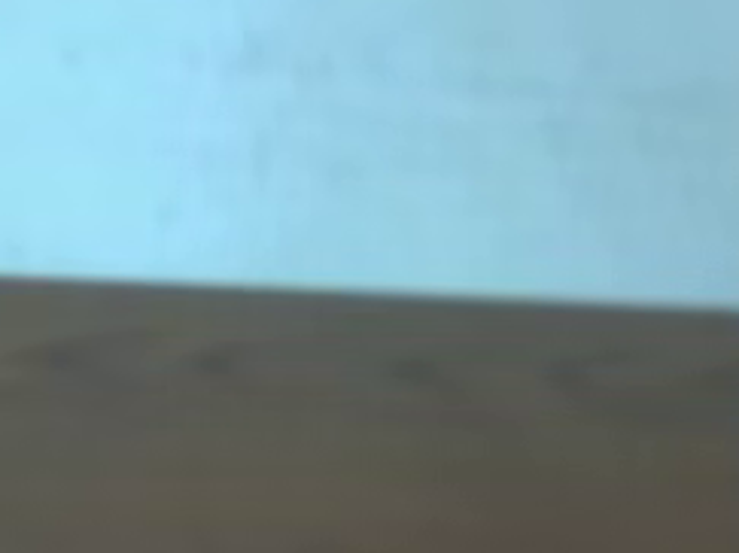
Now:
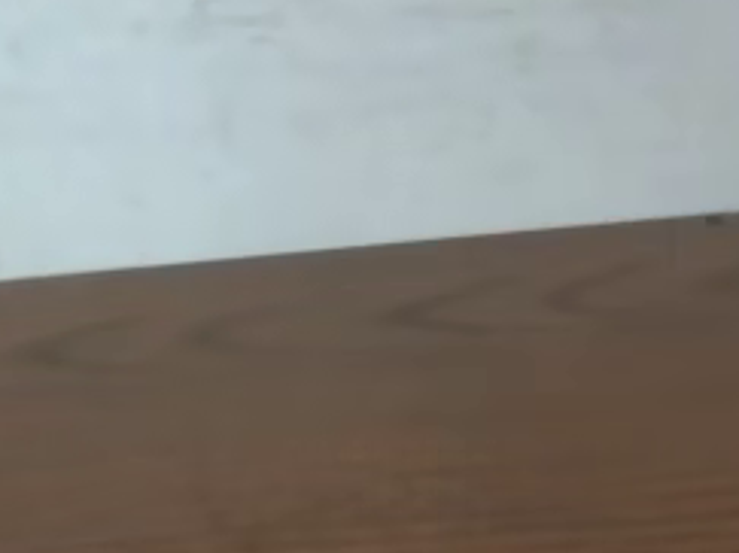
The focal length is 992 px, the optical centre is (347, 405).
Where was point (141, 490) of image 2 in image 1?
[135, 507]
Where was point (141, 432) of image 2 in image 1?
[140, 449]
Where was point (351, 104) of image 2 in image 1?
[385, 155]
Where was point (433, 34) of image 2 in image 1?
[473, 99]
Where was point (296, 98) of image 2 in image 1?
[333, 141]
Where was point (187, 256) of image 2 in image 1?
[203, 278]
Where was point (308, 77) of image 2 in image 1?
[347, 123]
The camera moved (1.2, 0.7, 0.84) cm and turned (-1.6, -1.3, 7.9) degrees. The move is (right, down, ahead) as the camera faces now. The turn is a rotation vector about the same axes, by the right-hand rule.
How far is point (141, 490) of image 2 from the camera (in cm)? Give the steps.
In image 1: (135, 507)
Lens distortion: small
Corrected for the turn = (135, 507) rotated by (1.6, 1.3, -7.9) degrees = (173, 505)
Parallax in x = 173 - 141 = 32 px
Pixels from centre = 173 - 347 = -174 px
Depth = (focal length × move right - pixels from centre × move ahead) / parallax = (992 × 1.2 - (-174) × 0.84) / 32 = (1190.4 - (-146.16)) / 32 = 1336.56 / 32 = 41.8 cm
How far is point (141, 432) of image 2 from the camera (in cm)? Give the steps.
In image 1: (140, 449)
Lens distortion: small
Corrected for the turn = (140, 449) rotated by (1.6, 1.3, -7.9) degrees = (170, 448)
Parallax in x = 170 - 141 = 29 px
Pixels from centre = 170 - 347 = -177 px
Depth = (focal length × move right - pixels from centre × move ahead) / parallax = (992 × 1.2 - (-177) × 0.84) / 29 = (1190.4 - (-148.68)) / 29 = 1339.08 / 29 = 46.2 cm
